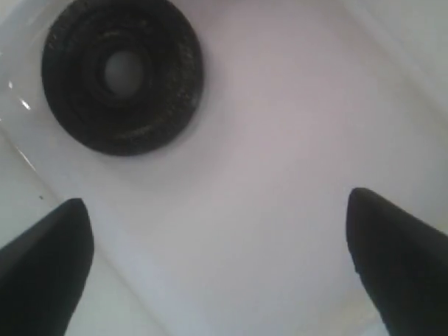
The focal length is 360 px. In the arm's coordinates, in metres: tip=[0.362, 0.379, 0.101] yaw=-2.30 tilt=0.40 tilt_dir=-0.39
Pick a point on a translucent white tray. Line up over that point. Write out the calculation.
Translucent white tray: pixel (270, 167)
Where the gripper would land: (228, 203)
Error right in the image ≈ 0.023 m
Error up in the image ≈ 0.021 m
Image right, in the arm's axes = (cos(yaw), sin(yaw)) = (cos(-2.30), sin(-2.30)) = (-0.666, -0.746)
Image up, in the arm's axes = (-sin(yaw), cos(yaw)) = (0.746, -0.666)
Move = error right × image right + error up × image up = 0.023 × (-0.666, -0.746) + 0.021 × (0.746, -0.666) = (0.000, -0.031) m
Target = tip + move = (0.362, 0.379) + (0.000, -0.031) = (0.362, 0.348) m
Length of the move = √(0.000² + (-0.031)²) = 0.031 m
Lined up to begin with (within 0.02 m)? 0.031 ≥ 0.02, so no
